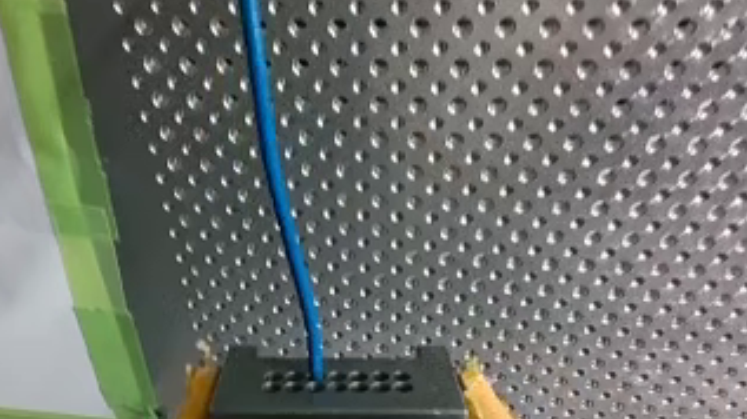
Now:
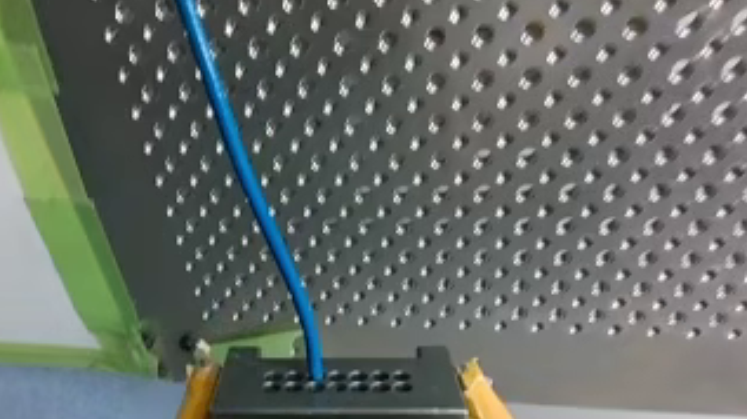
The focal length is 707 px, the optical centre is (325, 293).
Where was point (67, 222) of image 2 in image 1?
[107, 327]
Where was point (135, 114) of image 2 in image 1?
[178, 258]
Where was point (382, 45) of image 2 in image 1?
[375, 233]
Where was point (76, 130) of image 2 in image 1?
[128, 265]
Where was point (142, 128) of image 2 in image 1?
[183, 268]
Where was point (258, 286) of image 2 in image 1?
hidden
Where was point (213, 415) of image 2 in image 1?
on the gripper
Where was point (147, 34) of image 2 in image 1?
[197, 209]
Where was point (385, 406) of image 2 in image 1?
on the gripper
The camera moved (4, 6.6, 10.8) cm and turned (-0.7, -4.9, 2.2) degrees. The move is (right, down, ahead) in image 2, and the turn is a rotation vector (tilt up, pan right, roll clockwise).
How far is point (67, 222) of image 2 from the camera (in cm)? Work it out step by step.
In image 1: (107, 327)
Lens distortion: small
With the camera's turn undone = (107, 327) rotated by (0.7, 4.9, -2.2) degrees = (173, 325)
Parallax in x = 173 − 67 = 106 px
Pixels from centre = 173 − 325 = -152 px
Depth = (focal length × move right − pixels from centre × move ahead) / parallax = (707 × 4 − (-152) × 10.8) / 106 = (2828 − (-1641.6)) / 106 = 4469.6 / 106 = 42.2 cm
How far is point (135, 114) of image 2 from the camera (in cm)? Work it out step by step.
In image 1: (178, 258)
Lens distortion: small
With the camera's turn undone = (178, 258) rotated by (0.7, 4.9, -2.2) degrees = (239, 254)
Parallax in y = 254 − 114 = 140 px
Pixels from centre = 254 − 293 = -39 px
Depth = (focal length × move down − pixels from centre × move ahead) / parallax = (707 × 6.6 − (-39) × 10.8) / 140 = (4666.2 − (-421.2)) / 140 = 5087.4 / 140 = 36.3 cm
